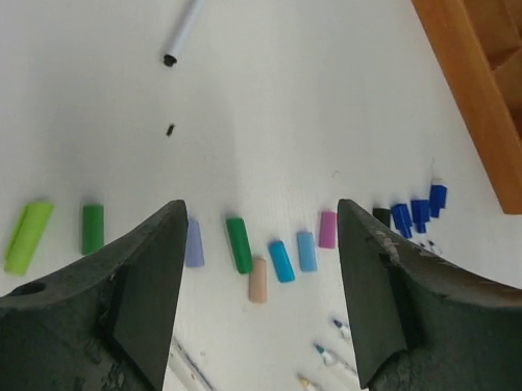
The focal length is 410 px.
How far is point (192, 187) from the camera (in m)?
0.285
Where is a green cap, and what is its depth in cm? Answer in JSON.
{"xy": [34, 217], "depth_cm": 22.7}
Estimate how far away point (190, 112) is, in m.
0.291
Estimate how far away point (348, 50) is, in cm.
38.2
